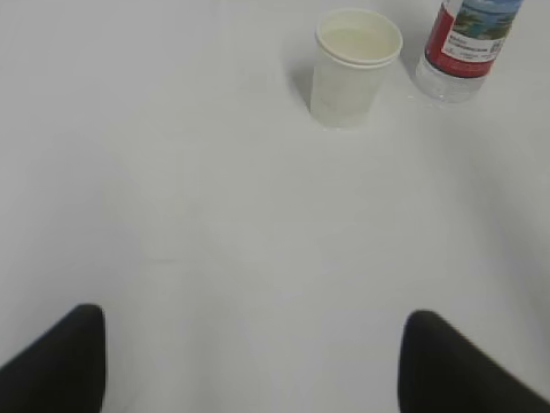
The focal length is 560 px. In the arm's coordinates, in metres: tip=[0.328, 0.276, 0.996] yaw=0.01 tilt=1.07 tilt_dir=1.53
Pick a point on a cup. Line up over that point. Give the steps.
Cup: at (353, 65)
Going straight down, the gripper lands: below the image
Offset right in the image ≈ 0.092 m
Offset up in the image ≈ 0.304 m
Image right, in the arm's axes = (cos(yaw), sin(yaw)) = (cos(0.01), sin(0.01)) = (1.000, 0.010)
Image up, in the arm's axes = (-sin(yaw), cos(yaw)) = (-0.010, 1.000)
Move = offset right * image right + offset up * image up = 0.092 * (1.000, 0.010) + 0.304 * (-0.010, 1.000) = (0.089, 0.305) m
New position = tip + move = (0.328, 0.276) + (0.089, 0.305) = (0.417, 0.581) m
Distance to move = sqrt(0.089^2 + 0.305^2) = 0.318 m
Already lined up (within 0.02 m)? 0.318 >= 0.02, so no
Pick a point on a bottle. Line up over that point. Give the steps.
Bottle: at (474, 31)
Going straight down, the gripper lands: below the image
Offset right in the image ≈ 0.200 m
Offset up in the image ≈ 0.354 m
Image right, in the arm's axes = (cos(yaw), sin(yaw)) = (cos(0.01), sin(0.01)) = (1.000, 0.010)
Image up, in the arm's axes = (-sin(yaw), cos(yaw)) = (-0.010, 1.000)
Move = offset right * image right + offset up * image up = 0.200 * (1.000, 0.010) + 0.354 * (-0.010, 1.000) = (0.196, 0.356) m
New position = tip + move = (0.328, 0.276) + (0.196, 0.356) = (0.524, 0.632) m
Distance to move = sqrt(0.196^2 + 0.356^2) = 0.406 m
Already lined up (within 0.02 m)? 0.406 >= 0.02, so no
